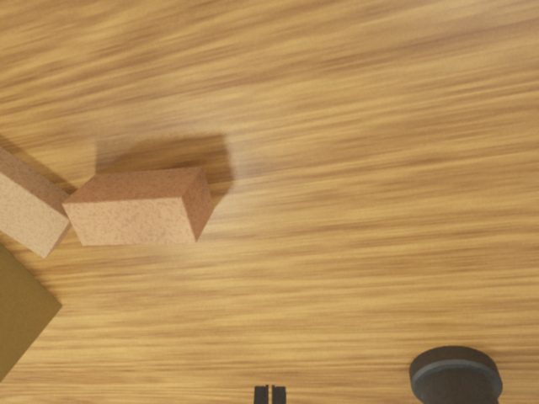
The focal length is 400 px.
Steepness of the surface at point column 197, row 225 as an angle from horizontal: 90°
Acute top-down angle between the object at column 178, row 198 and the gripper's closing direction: 10°
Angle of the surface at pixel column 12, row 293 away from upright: 0°
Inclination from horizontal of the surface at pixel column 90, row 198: 88°
